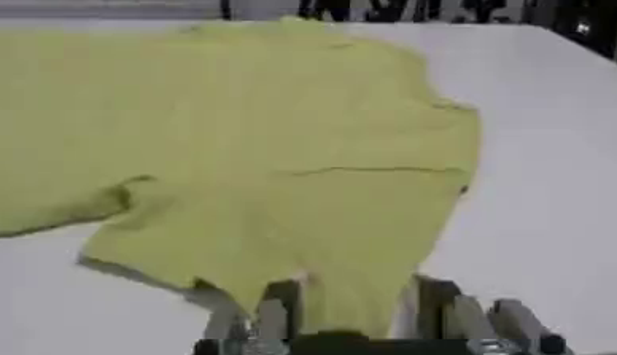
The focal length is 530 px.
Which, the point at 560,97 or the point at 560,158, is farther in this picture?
the point at 560,97

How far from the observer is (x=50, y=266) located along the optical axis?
0.795 feet

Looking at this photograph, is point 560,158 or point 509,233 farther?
point 560,158

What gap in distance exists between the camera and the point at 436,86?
43.8cm

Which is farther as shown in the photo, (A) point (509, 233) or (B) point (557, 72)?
(B) point (557, 72)

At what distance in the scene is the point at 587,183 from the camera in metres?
0.30

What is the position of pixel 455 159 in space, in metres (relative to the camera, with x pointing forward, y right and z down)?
(0.321, 0.091, -0.011)

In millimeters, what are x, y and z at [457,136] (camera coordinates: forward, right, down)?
(350, 101, -28)

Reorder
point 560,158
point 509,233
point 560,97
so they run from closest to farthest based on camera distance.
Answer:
point 509,233
point 560,158
point 560,97

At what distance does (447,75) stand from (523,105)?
8.3 cm

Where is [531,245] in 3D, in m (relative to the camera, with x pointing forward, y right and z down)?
(0.251, 0.110, 0.034)

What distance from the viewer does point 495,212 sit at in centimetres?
27.6

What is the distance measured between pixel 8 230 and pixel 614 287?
0.28m

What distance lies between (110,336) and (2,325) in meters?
0.04

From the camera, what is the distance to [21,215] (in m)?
0.27

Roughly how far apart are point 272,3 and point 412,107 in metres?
1.33

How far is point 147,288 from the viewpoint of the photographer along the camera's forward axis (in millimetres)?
229

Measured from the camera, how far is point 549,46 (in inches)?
21.23

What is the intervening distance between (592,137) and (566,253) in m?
0.15

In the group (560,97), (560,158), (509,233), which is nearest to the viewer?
(509,233)

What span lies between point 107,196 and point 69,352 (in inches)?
4.11

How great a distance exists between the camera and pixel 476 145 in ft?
1.11

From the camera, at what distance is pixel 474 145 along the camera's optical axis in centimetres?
33.8
